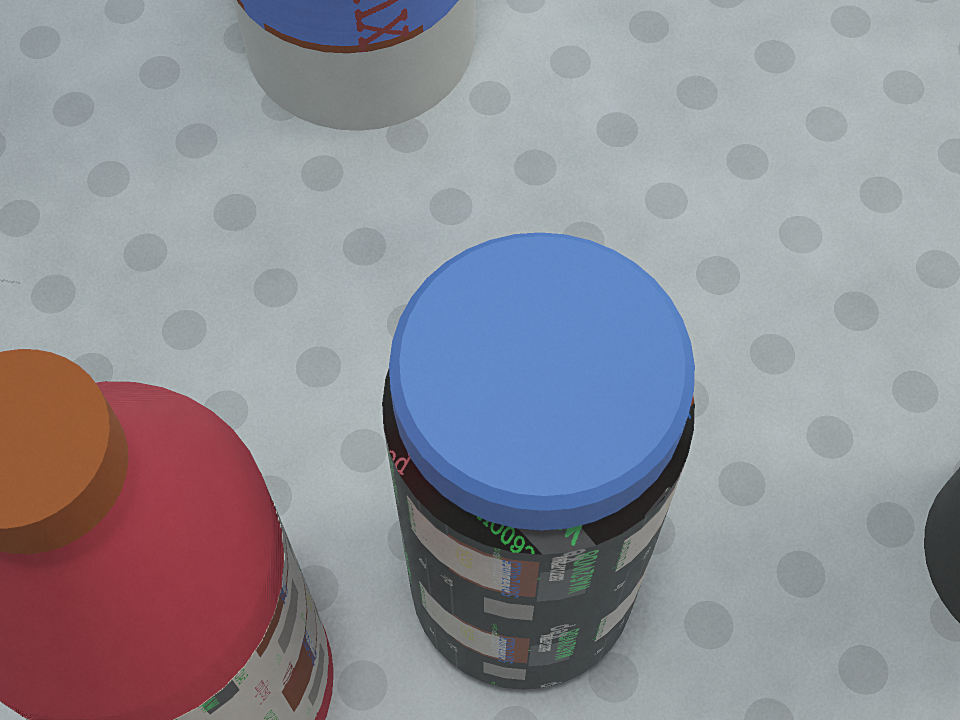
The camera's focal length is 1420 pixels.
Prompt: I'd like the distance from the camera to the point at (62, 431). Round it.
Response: 9in.

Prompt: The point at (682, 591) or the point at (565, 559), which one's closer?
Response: The point at (565, 559).

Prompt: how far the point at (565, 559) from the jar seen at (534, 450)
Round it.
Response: 1in.

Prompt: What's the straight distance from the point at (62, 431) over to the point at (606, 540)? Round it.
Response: 4in.

